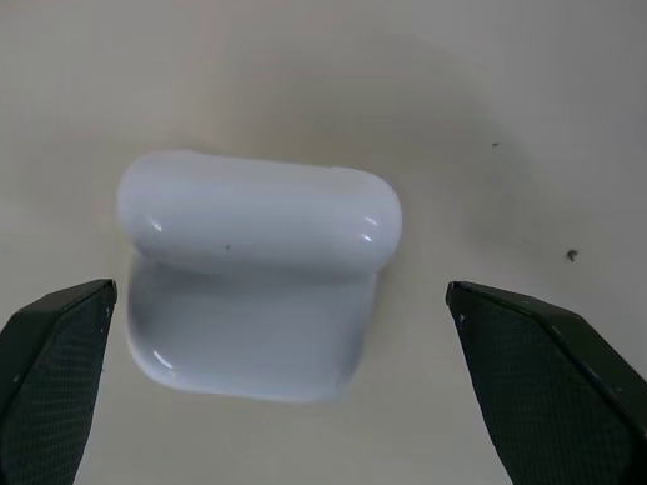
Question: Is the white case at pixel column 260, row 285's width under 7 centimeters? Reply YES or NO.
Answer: YES

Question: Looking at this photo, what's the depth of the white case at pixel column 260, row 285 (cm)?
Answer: Depth: 9.9 centimeters.

